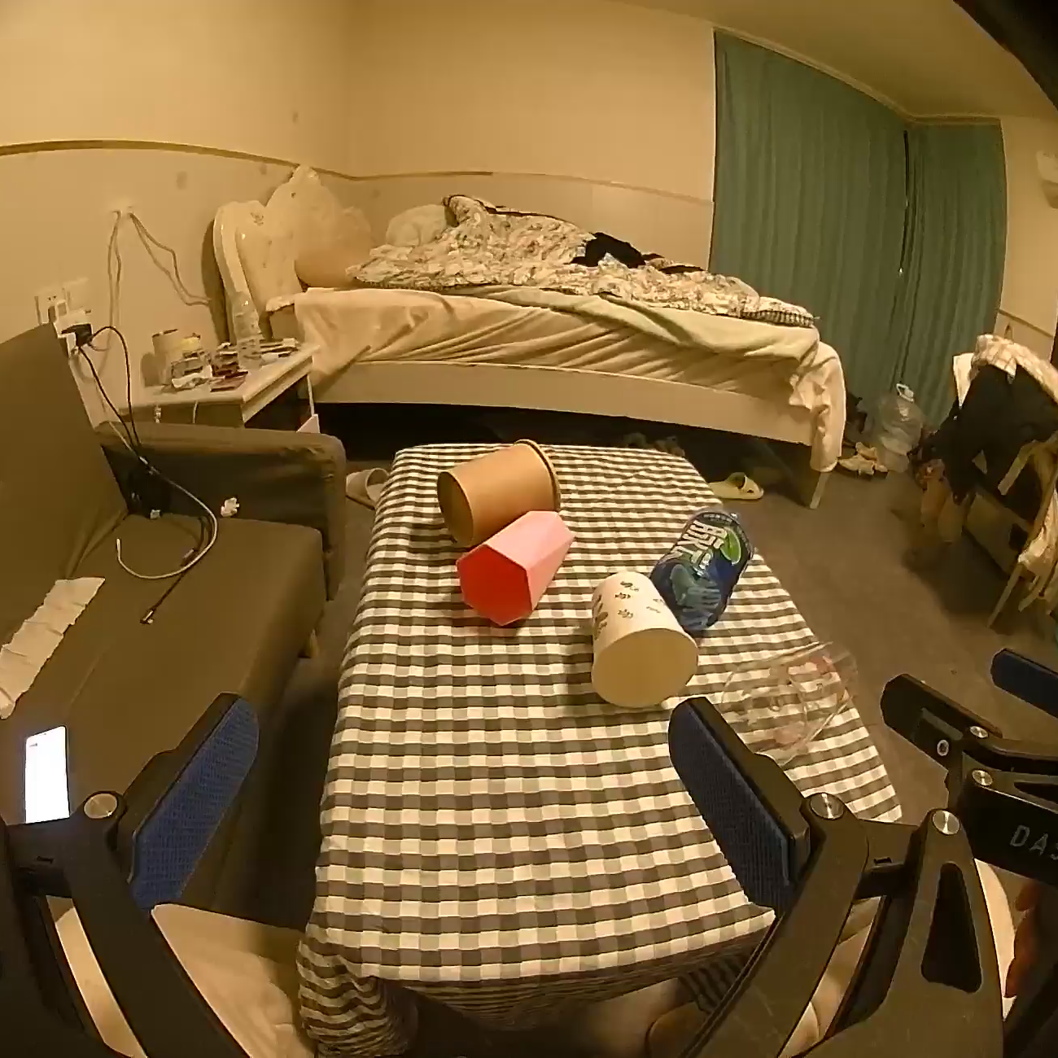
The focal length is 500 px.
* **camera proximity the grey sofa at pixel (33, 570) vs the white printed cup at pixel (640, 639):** The white printed cup
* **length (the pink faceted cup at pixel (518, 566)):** 11 centimetres
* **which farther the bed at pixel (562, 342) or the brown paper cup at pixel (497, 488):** The bed
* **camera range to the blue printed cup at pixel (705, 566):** 34 centimetres
